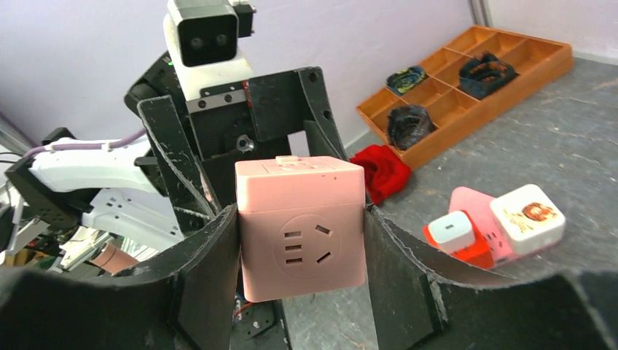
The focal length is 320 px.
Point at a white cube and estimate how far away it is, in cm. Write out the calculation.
Pixel: (530, 220)
Edges: (517, 189), (543, 247)
Span in the image = sqrt((543 - 517)^2 + (247 - 189)^2) = 64 px
Real span ≈ 7.4 cm
Distance from the camera = focal length * real span / span in the image = 320 * 7.4 / 64 = 37.0 cm
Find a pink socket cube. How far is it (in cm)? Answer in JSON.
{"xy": [299, 193], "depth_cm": 13.6}
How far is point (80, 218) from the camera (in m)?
0.47
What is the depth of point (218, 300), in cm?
9.9
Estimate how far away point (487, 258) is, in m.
0.37
